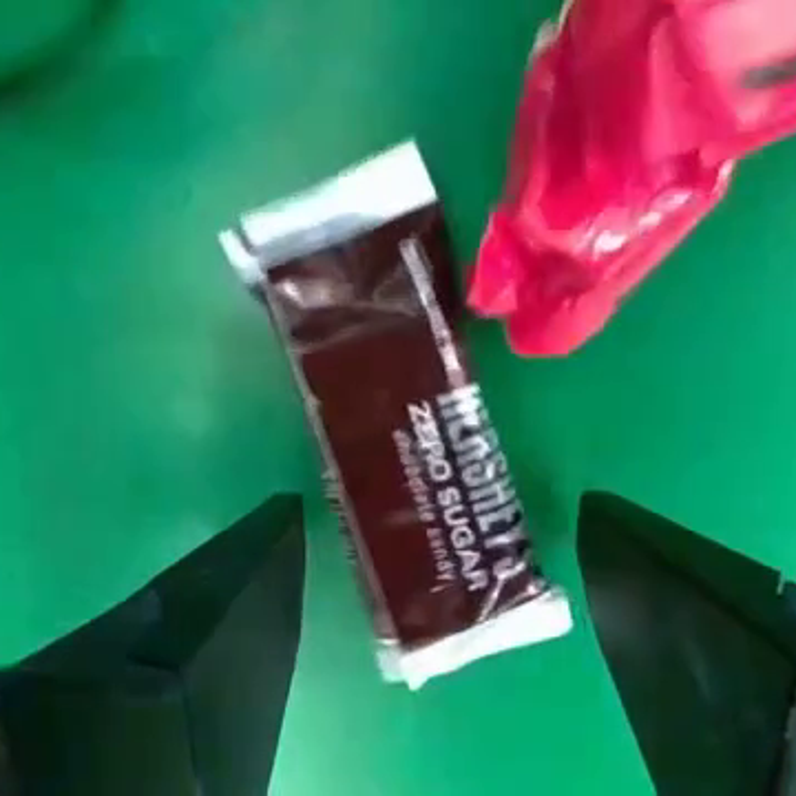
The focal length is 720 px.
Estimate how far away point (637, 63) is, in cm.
8.1
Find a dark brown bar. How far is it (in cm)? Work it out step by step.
Position in the image: (407, 476)
Endpoints: (317, 187), (492, 655)
Apparent size = √((492 − 317)² + (655 − 187)²) = 500 px
True size ≈ 7.4 cm
Distance = focal length × true size / apparent size = 720 × 7.4 / 500 = 10.7 cm
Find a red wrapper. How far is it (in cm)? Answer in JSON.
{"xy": [673, 155], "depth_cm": 8.2}
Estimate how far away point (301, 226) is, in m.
0.10
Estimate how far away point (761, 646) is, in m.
0.06
